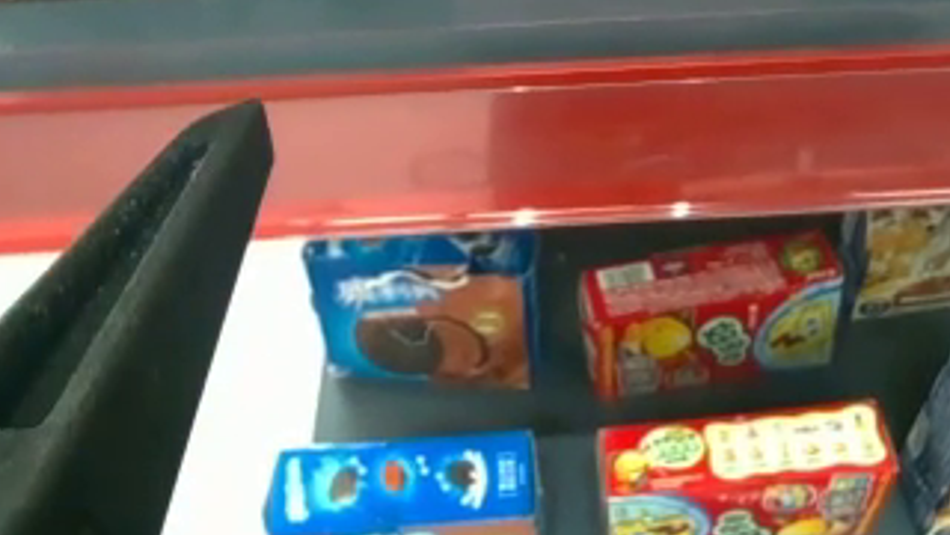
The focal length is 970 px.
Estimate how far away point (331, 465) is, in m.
0.523
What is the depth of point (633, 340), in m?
0.588
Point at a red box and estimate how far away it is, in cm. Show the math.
Location: (758, 480)
Opposite edges: (606, 497), (899, 466)
Size in the image = √((899 − 606)² + (497 − 466)²) = 295 px
Physical size ≈ 15.5 cm
Distance = focal length × physical size / size in the image = 970 × 15.5 / 295 = 51.0 cm
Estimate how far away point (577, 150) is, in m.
0.256
